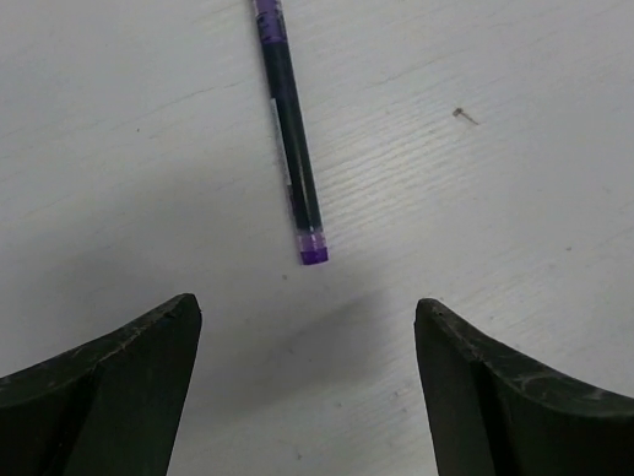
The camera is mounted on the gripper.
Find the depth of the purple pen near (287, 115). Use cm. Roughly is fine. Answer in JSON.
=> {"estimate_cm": 16}
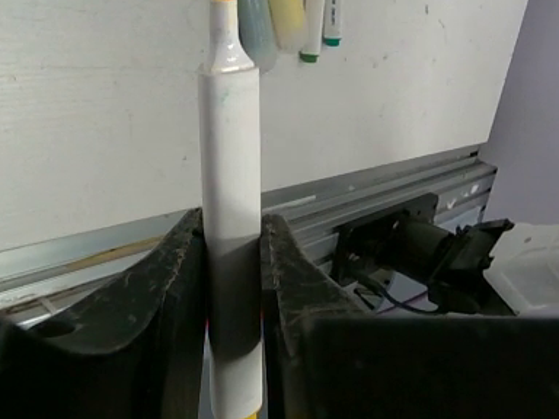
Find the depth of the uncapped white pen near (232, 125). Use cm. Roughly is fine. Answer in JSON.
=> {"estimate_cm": 11}
